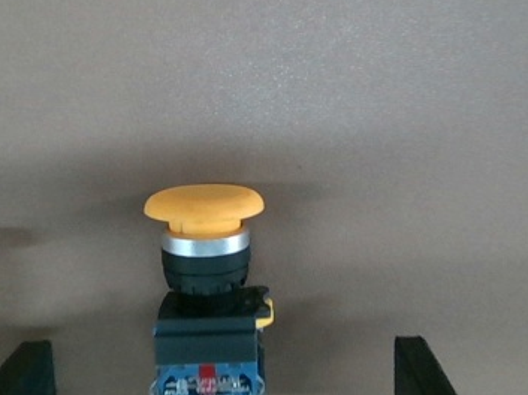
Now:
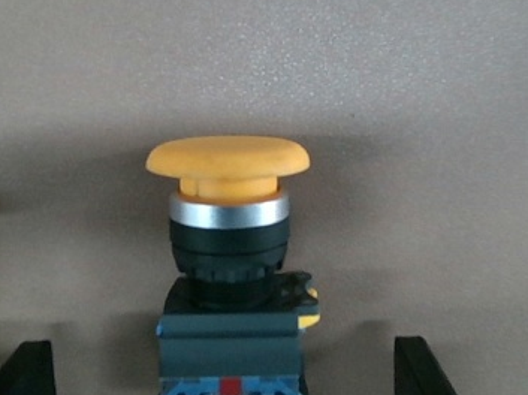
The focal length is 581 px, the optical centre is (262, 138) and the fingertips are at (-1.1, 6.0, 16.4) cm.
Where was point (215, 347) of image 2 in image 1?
[195, 343]
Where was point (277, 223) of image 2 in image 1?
[240, 251]
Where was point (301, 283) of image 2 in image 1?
[260, 294]
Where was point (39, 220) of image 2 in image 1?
[63, 248]
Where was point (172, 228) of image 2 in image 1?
[163, 256]
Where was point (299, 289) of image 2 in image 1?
[258, 299]
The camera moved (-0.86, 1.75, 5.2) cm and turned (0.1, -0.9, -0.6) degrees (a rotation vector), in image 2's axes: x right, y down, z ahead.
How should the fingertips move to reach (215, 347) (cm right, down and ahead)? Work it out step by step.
Same point in image 1: (195, 343)
Lens distortion: small
Without the rotation = (195, 343) rotated by (-0.1, 0.9, 0.6) degrees = (202, 343)
Shift in x = 202 - 215 = -13 px
Pixels from centre = 202 - 262 = -60 px
Depth = (focal length · move right - pixels from centre · move ahead) / shift = (581 · (-0.86) - (-60) · 5.2) / (-13) = (-499.66 - (-312)) / (-13) = -187.66 / (-13) = 14.4 cm
Right of the camera = (x - centre x) · depth / focal length = (215 - 262) · 14.4 / 581 = -1.2 cm
Down from the camera = (y - centre y) · depth / focal length = (347 - 138) · 14.4 / 581 = 5.2 cm
Offset = (right, down, depth) - fingertips = (-1.2, 5.2, 14.4) - (-1.1, 6.0, 16.4) = (-0.1, -0.8, -2.0) cm
If I closed now, would that point be between the fingertips? yes
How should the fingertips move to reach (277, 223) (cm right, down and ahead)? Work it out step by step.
Same point in image 1: (240, 251)
Lens distortion: small
Without the rotation = (240, 251) rotated by (-0.1, 0.9, 0.6) degrees = (248, 252)
Shift in x = 248 - 277 = -29 px
Pixels from centre = 248 - 262 = -14 px
Depth = (focal length · move right - pixels from centre · move ahead) / shift = (581 · (-0.86) - (-14) · 5.2) / (-29) = (-499.66 - (-72.8)) / (-29) = -426.86 / (-29) = 14.7 cm
Right of the camera = (x - centre x) · depth / focal length = (277 - 262) · 14.7 / 581 = 0.4 cm
Down from the camera = (y - centre y) · depth / focal length = (223 - 138) · 14.7 / 581 = 2.2 cm
Offset = (right, down, depth) - fingertips = (0.4, 2.2, 14.7) - (-1.1, 6.0, 16.4) = (1.5, -3.8, -1.7) cm
If I closed now, would that point be between the fingertips? no
